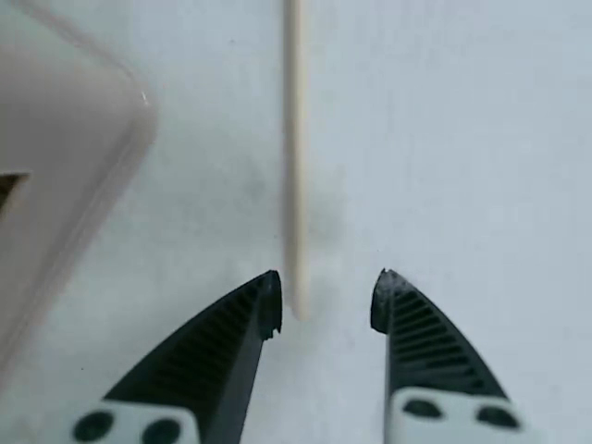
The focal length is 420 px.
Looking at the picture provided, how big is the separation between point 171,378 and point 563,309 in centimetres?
14.2

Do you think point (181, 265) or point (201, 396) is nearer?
point (201, 396)

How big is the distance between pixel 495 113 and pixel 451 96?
1.6 cm

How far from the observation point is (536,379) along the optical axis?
16.0 centimetres

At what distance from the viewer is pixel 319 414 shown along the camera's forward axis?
15.6cm

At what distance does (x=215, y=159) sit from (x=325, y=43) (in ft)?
0.17

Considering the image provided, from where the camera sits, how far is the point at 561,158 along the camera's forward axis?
0.481ft

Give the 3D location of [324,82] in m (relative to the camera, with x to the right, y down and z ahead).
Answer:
(0.006, -0.047, 0.139)

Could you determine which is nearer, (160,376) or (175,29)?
(160,376)

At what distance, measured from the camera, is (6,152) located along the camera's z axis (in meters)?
0.13

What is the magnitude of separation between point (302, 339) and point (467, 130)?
93 mm

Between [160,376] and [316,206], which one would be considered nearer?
[160,376]

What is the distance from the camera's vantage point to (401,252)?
150 mm

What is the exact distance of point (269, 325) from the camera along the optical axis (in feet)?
0.40

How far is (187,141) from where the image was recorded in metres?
0.14

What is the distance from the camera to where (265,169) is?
0.14 meters

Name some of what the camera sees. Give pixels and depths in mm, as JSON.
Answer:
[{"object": "loose chopstick", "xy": [293, 139], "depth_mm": 141}]

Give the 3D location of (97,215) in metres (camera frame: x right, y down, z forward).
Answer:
(-0.070, -0.002, 0.140)
